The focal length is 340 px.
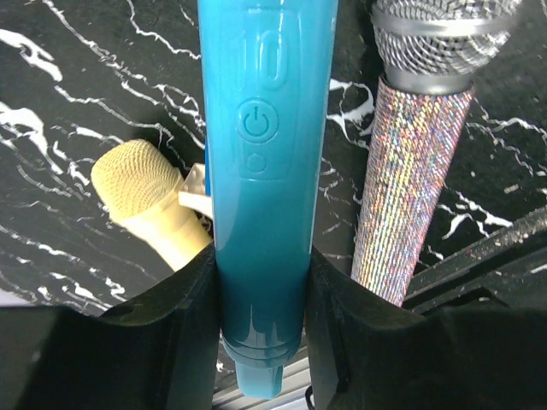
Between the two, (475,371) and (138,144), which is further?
(138,144)

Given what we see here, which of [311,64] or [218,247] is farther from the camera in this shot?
[218,247]

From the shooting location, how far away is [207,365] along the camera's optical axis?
0.10 metres

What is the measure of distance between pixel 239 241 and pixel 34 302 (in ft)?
1.24

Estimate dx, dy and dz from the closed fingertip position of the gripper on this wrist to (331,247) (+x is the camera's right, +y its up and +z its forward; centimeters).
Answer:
(5.0, -1.2, 10.3)

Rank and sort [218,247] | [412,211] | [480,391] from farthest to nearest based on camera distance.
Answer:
[412,211] → [218,247] → [480,391]

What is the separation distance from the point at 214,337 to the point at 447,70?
0.13 metres

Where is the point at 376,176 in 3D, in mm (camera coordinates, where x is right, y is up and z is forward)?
(55, 16, 169)

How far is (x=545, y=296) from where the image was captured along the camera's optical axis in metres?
0.26

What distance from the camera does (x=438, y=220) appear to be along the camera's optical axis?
22.3 cm

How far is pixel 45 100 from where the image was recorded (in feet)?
0.67

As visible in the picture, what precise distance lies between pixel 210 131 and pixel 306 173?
29 millimetres

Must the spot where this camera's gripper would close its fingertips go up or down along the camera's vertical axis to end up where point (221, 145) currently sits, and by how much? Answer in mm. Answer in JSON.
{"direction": "up", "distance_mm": 35}

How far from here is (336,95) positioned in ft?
0.59

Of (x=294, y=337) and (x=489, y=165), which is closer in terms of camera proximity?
(x=294, y=337)

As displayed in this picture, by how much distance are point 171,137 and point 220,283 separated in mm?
126

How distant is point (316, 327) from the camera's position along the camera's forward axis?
9.3cm

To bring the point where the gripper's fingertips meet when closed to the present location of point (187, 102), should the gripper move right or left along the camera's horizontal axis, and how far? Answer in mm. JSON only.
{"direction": "left", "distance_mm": 44}

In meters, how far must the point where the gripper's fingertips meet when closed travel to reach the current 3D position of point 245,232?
0.05

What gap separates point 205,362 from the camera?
0.09 m

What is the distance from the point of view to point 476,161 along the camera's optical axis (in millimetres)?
193

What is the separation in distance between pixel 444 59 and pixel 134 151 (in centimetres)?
16.0

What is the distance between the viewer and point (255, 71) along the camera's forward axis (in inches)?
3.11

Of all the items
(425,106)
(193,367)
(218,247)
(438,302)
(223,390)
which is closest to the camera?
(193,367)

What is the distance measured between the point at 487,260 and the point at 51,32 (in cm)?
31.4

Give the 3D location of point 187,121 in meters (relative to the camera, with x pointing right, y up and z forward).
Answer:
(-0.048, 0.052, 0.202)

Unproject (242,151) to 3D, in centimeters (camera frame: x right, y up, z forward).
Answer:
(-0.7, 1.5, 9.0)
